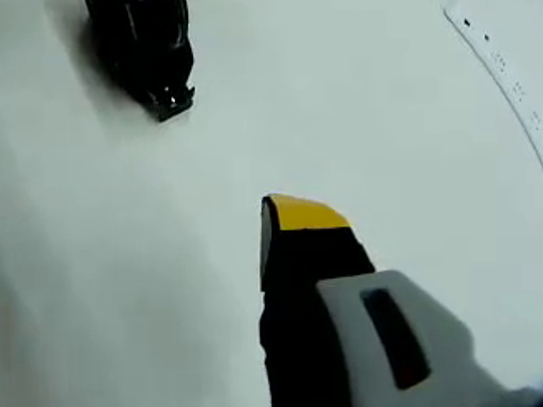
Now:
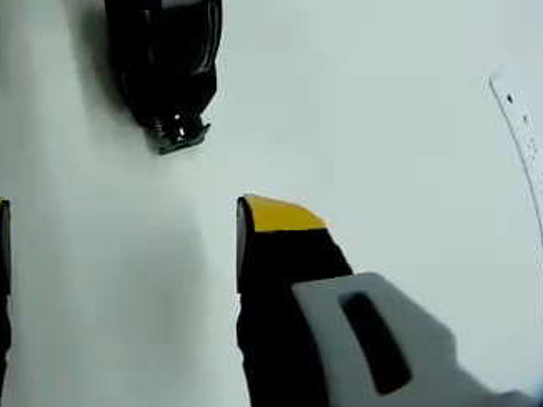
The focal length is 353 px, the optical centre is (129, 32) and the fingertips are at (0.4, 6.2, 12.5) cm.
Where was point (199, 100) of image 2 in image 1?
[182, 72]
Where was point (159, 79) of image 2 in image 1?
[144, 59]
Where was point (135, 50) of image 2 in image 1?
[121, 40]
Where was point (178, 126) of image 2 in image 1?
[169, 96]
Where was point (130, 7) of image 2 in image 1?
[112, 7]
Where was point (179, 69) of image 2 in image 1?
[159, 48]
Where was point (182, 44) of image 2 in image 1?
[159, 27]
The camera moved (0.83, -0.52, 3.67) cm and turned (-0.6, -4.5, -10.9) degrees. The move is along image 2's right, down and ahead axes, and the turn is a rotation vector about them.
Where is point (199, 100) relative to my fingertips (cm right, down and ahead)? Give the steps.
Match in image 1: (182, 72)
Lens distortion: too large to triangulate
Estimated depth ≈ 16.4 cm
Right of the camera = (x − centre x) × depth / focal length = (199 − 129) × 16.4 / 353 = 3.3 cm
Down from the camera = (y − centre y) × depth / focal length = (100 − 32) × 16.4 / 353 = 3.2 cm
Offset = (right, down, depth) − fingertips = (3.3, 3.2, 16.4) − (0.4, 6.2, 12.5) = (2.9, -3.0, 3.9) cm
Would the fingertips close on that exact spot? no
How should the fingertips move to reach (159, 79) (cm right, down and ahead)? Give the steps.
Match in image 1: (144, 59)
Lens distortion: small
Without the rotation = (144, 59) rotated by (0.6, 4.5, 10.9) degrees = (167, 60)
Disparity in y = 60 − 79 = -19 px
Pixels from centre = 60 − 32 = 28 px
Depth = (focal length × move down − pixels from centre × move ahead) / disparity = (353 × (-0.52) − 28 × 3.67) / (-19) = (-183.56 − 102.76) / (-19) = -286.32 / (-19) = 15.1 cm
Right of the camera = (x − centre x) × depth / focal length = (159 − 129) × 15.1 / 353 = 1.3 cm
Down from the camera = (y − centre y) × depth / focal length = (79 − 32) × 15.1 / 353 = 2.0 cm
Offset = (right, down, depth) − fingertips = (1.3, 2.0, 15.1) − (0.4, 6.2, 12.5) = (0.9, -4.2, 2.6) cm
Would the fingertips close on that exact spot? no
